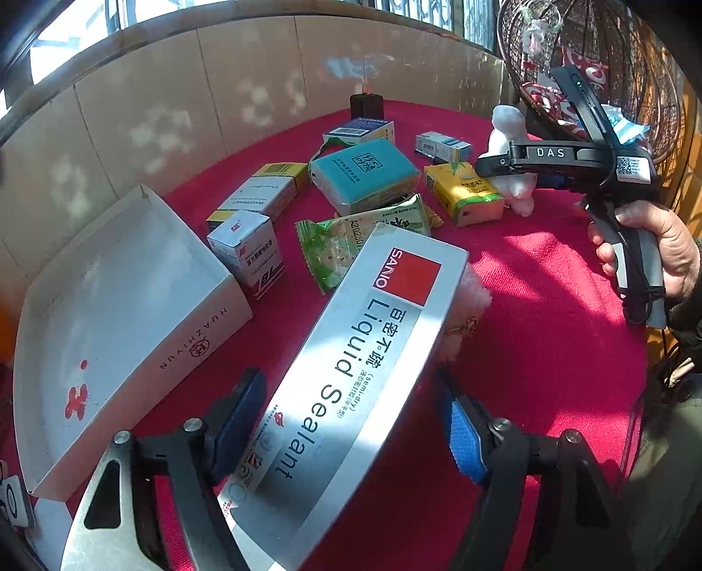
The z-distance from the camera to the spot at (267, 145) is 392 millimeters.
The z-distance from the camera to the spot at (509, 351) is 143 millimeters.
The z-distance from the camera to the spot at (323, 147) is 232 millimeters.
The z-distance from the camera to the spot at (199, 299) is 183 millimeters.
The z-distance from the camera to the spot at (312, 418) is 85 millimeters.
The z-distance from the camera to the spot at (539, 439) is 61 millimeters.
